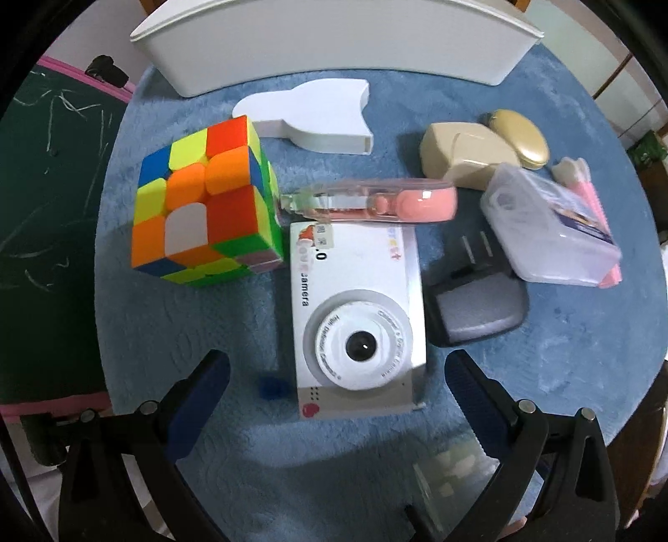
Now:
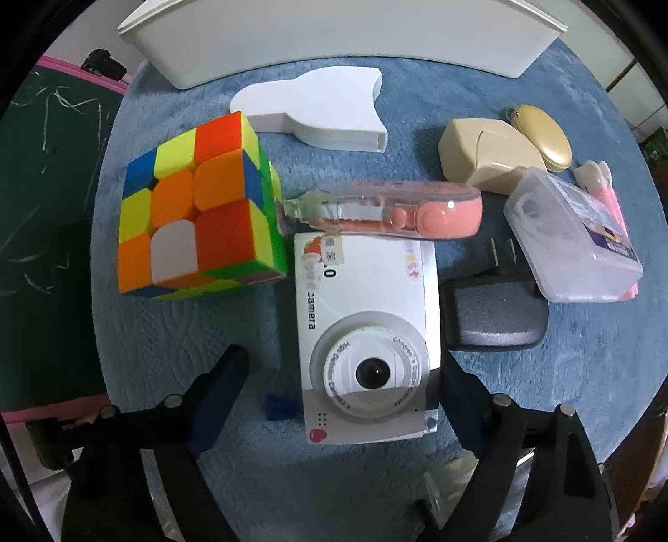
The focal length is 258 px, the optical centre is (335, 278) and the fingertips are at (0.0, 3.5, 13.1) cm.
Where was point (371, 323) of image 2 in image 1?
[358, 299]
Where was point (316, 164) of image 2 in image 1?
[309, 165]
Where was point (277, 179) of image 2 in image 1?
[275, 178]
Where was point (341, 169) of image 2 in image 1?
[332, 170]
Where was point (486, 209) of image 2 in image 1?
[462, 204]
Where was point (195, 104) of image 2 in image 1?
[199, 111]
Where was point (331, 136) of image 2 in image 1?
[323, 141]
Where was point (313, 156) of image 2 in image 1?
[307, 159]
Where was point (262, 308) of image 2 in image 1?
[259, 294]
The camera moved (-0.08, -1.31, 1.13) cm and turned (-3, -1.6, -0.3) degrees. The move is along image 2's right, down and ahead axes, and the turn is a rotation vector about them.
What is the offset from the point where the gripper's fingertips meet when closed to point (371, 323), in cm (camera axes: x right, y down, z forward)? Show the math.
Same point in image 1: (358, 299)
Lens distortion: small
With the camera's turn undone = (358, 299) rotated by (3, 1.6, 0.3) degrees = (365, 286)
Shift in y = 286 - 323 = -37 px
Pixels from centre = 286 - 278 = 8 px
Depth = (focal length * move down - pixels from centre * move ahead) / shift = (258 * (-1.31) - 8 * 1.13) / (-37) = (-337.98 - 9.04) / (-37) = -347.02 / (-37) = 9.4 cm
Right of the camera = (x - centre x) * depth / focal length = (371 - 335) * 9.4 / 258 = 1.3 cm
Down from the camera = (y - centre y) * depth / focal length = (323 - 278) * 9.4 / 258 = 1.6 cm
Offset = (right, down, depth) - fingertips = (1.3, 1.6, 9.4) - (0.0, 3.5, 13.1) = (1.3, -1.9, -3.7) cm
Would the fingertips close on that exact spot? no
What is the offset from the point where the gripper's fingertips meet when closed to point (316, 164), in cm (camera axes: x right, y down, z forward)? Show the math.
Same point in image 1: (309, 165)
Lens distortion: small
With the camera's turn undone = (309, 165) rotated by (3, 1.6, 0.3) degrees = (316, 149)
Shift in y = 149 - 164 = -15 px
Pixels from centre = 149 - 278 = -129 px
Depth = (focal length * move down - pixels from centre * move ahead) / shift = (258 * (-1.31) - (-129) * 1.13) / (-15) = (-337.98 - (-145.77)) / (-15) = -192.21 / (-15) = 12.8 cm
Right of the camera ≈ -1.0 cm
Down from the camera ≈ -6.2 cm
Offset = (right, down, depth) - fingertips = (-1.0, -6.2, 12.8) - (0.0, 3.5, 13.1) = (-1.0, -9.7, -0.3) cm
Would the fingertips close on that exact spot? no
